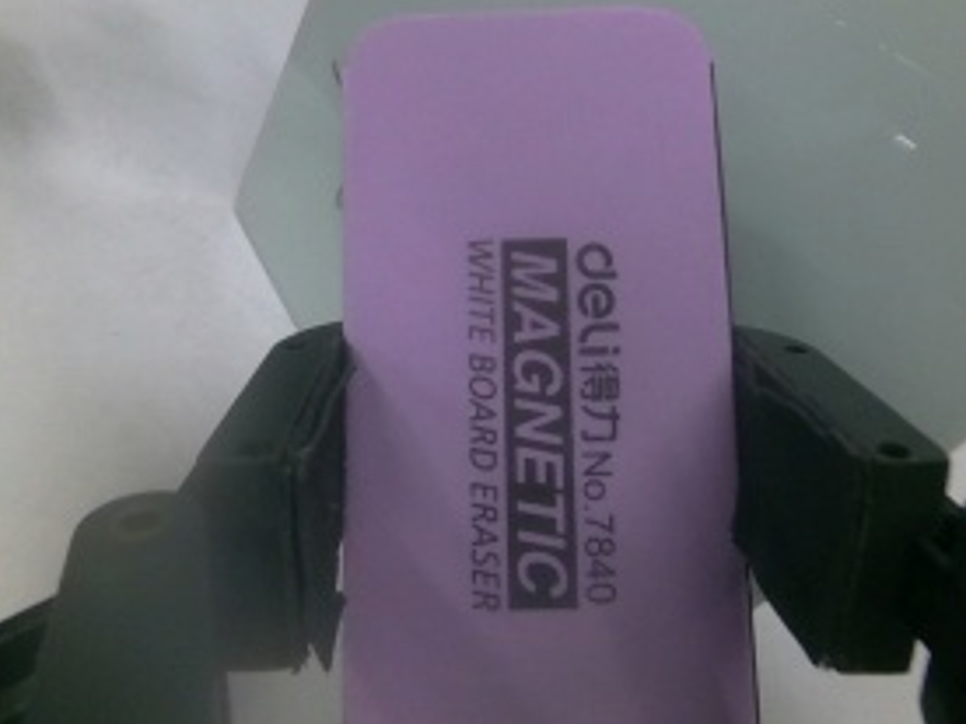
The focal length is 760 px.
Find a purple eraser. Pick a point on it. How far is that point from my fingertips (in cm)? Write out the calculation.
Where the fingertips would meet: at (527, 379), depth ~ 11.2 cm
Purple eraser: at (547, 624), depth ~ 7.9 cm
Forward = object depth - fingertip depth = 7.9 - 11.2 = -3.3 cm
Right of the fingertips ~ -0.1 cm
Down from the fingertips ~ 2.3 cm
Total distance = sqrt(forward**2 + right**2 + down**2) = sqrt((-3.3)**2 + (-0.1)**2 + 2.3**2) = 4.0 cm
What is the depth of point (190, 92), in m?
0.332
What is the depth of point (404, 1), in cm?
20.4
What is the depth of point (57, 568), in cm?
19.1
